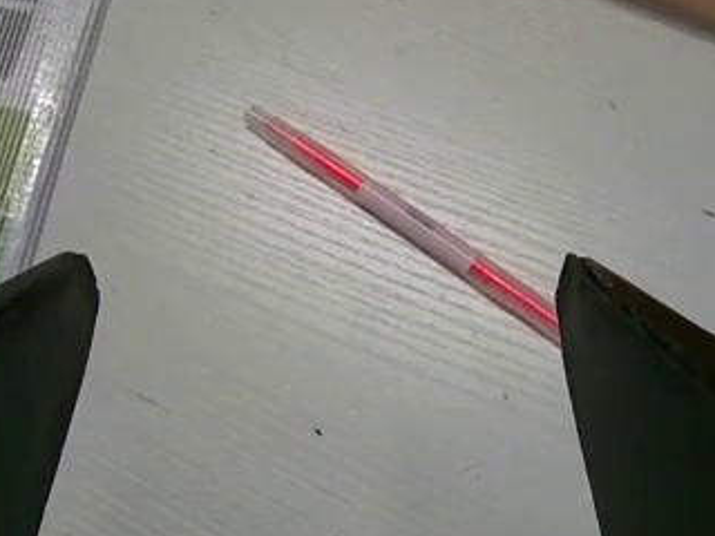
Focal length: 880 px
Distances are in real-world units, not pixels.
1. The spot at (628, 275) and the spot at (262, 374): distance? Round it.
13 cm
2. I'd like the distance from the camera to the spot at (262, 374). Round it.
31 cm
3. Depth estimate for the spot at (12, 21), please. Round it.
34 cm
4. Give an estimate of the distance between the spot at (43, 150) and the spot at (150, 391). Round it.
10 cm
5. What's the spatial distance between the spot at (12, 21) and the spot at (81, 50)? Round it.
3 cm
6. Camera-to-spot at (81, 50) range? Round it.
34 cm
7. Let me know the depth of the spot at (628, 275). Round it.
31 cm
